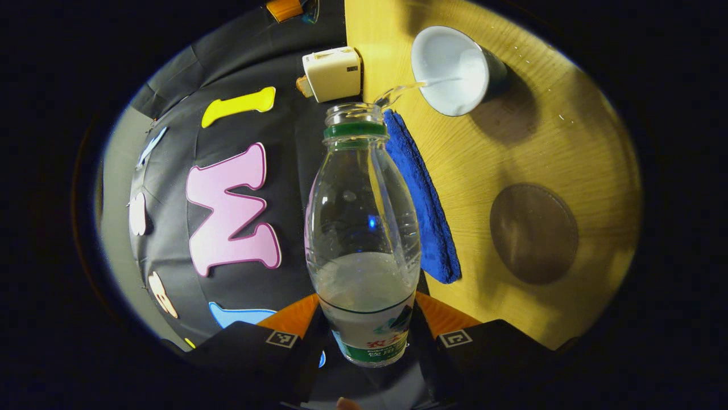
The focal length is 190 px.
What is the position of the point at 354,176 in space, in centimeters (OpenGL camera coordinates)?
(-0.6, 1.5, -7.7)

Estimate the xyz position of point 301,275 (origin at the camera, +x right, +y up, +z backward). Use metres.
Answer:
(-0.160, -0.180, -0.394)

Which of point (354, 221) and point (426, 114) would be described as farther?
point (426, 114)

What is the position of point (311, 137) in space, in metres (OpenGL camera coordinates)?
(-0.163, 0.234, -0.482)

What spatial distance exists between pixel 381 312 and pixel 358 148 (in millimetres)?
92

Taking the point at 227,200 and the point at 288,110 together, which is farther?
the point at 288,110

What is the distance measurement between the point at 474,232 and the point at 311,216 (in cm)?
15.2

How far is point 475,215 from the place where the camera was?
5.99 inches

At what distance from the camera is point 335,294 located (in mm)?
82

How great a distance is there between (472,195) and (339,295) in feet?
0.468

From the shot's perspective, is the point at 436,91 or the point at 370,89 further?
the point at 370,89

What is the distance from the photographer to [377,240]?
7.8 cm

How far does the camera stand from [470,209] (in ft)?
0.519

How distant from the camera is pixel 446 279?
216mm

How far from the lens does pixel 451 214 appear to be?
0.201m

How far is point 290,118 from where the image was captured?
48.3cm

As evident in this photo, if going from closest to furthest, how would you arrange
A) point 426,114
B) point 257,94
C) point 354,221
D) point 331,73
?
point 354,221 → point 426,114 → point 331,73 → point 257,94

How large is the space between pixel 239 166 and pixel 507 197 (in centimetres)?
57.6

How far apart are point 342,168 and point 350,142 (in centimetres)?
1.5

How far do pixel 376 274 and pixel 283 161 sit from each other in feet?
1.557

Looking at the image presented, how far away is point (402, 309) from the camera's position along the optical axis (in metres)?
0.087

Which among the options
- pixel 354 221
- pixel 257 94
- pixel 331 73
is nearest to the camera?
pixel 354 221

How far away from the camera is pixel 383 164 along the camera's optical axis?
0.265ft
